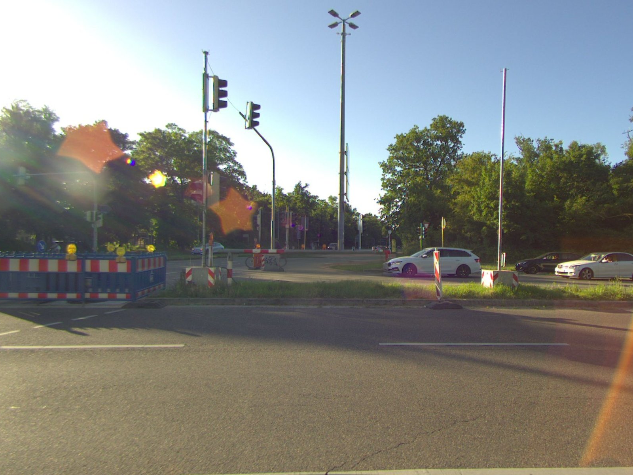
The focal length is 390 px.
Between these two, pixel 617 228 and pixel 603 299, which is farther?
pixel 617 228

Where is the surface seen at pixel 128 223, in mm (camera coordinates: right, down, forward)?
(-27315, -2041, 58725)

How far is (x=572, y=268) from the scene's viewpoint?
18.6 m

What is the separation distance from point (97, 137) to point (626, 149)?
60.7 metres

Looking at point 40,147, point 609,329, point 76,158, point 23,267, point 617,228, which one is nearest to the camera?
point 609,329

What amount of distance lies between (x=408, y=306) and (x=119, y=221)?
58.6 m

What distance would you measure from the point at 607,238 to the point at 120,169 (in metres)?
57.0

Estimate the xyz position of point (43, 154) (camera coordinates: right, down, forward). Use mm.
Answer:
(-30318, -8814, 45374)

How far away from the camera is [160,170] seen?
59808 mm

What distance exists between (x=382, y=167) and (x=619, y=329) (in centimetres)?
5438

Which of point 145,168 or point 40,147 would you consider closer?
point 40,147

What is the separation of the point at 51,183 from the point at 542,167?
57818mm

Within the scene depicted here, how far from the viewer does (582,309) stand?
8451 millimetres

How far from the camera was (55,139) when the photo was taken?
53.7m

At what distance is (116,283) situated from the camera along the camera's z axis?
1100 cm

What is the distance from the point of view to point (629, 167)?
126 feet

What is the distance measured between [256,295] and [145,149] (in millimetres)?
57680

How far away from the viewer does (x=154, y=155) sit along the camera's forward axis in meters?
58.4

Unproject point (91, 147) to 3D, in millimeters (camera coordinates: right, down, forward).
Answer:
(-28619, -11002, 51648)

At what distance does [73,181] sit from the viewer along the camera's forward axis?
49.0 metres

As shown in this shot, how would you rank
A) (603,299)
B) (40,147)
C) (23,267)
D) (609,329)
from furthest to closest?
1. (40,147)
2. (603,299)
3. (23,267)
4. (609,329)

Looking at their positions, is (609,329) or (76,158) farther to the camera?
(76,158)

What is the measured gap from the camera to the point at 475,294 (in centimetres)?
951
